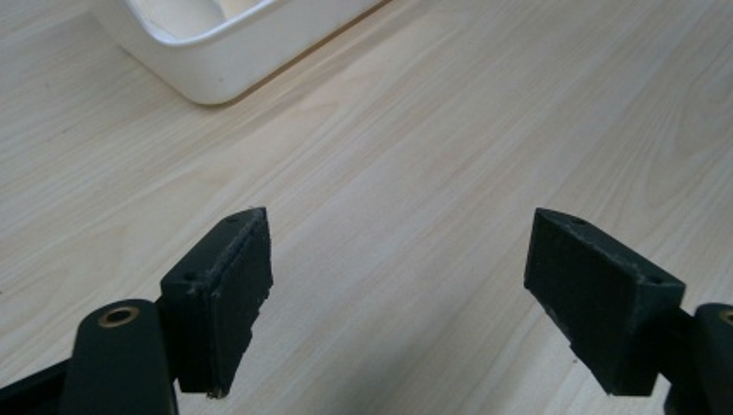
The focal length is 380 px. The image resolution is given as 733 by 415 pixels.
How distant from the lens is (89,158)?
215 millimetres

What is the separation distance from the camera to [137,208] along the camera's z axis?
7.67 inches

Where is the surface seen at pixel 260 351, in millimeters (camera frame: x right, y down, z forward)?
(-44, 60, 155)

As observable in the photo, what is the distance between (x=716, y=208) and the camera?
0.597 ft

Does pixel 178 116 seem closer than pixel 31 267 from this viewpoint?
No

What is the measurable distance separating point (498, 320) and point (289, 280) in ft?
0.304

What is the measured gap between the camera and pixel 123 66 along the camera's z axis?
0.259 m

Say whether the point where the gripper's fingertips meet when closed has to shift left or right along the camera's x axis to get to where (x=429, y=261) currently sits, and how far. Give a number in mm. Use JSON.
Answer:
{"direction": "right", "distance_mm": 19}

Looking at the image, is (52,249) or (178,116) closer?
(52,249)

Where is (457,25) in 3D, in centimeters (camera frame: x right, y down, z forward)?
(6.5, -13.2, 26.9)

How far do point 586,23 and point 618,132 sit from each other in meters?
0.106

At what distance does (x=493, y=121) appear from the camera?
0.715ft

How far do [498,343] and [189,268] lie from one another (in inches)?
5.06

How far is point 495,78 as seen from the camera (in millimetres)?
237

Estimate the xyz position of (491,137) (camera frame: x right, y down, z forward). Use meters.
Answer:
(0.071, -0.040, 0.212)

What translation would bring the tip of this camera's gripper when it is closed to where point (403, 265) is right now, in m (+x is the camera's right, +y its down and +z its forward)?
(0.007, 0.019, 0.059)

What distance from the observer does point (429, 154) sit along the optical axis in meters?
0.207

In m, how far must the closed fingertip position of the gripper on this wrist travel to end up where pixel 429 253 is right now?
0.066

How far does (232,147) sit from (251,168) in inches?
0.81

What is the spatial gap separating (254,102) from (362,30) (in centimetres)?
9.8

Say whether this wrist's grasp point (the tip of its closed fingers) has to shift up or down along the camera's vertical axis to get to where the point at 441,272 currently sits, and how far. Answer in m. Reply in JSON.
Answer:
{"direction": "down", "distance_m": 0.022}

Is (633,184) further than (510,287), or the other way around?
(633,184)

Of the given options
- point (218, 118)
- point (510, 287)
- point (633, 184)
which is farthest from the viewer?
point (218, 118)

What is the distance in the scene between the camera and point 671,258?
0.555ft

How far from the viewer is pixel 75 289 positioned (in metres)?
0.172

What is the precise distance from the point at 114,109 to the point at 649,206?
12.19 inches

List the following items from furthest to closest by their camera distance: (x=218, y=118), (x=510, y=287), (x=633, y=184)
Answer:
(x=218, y=118) > (x=633, y=184) > (x=510, y=287)
